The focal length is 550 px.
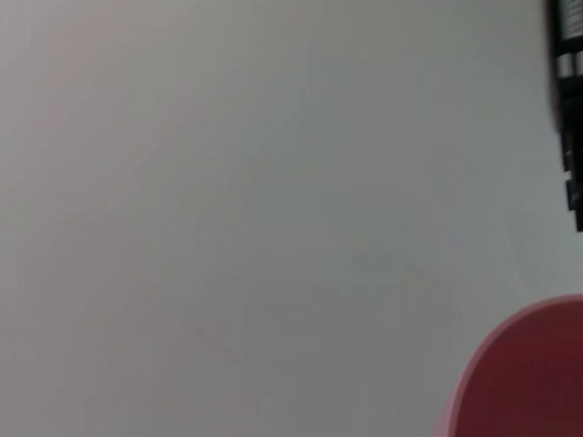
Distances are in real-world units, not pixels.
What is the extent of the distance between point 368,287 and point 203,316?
13.6cm

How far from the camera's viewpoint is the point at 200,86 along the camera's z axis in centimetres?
46.7

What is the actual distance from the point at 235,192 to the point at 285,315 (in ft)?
0.347

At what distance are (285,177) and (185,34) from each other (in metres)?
0.152

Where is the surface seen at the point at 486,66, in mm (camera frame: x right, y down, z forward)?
(204, -157, 566)

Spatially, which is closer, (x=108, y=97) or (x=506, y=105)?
(x=108, y=97)

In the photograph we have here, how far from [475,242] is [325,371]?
18.8cm

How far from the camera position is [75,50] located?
44.6 cm

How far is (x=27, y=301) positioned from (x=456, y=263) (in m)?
0.345

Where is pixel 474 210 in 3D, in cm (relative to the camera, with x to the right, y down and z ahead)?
(17.4, -0.9, 51.4)

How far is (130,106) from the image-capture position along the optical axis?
0.445m

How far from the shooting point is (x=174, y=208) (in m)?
0.428

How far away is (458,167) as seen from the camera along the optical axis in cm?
52.7

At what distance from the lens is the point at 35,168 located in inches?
16.17

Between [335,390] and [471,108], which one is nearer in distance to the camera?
[335,390]

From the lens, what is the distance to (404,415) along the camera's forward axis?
0.423m

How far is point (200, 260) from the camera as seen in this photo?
42.2 centimetres

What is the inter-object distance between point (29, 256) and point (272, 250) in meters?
0.178

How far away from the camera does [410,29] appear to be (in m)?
0.552

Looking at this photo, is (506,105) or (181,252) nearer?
(181,252)

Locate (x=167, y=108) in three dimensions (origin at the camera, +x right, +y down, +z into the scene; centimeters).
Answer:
(-9.6, -9.1, 45.2)
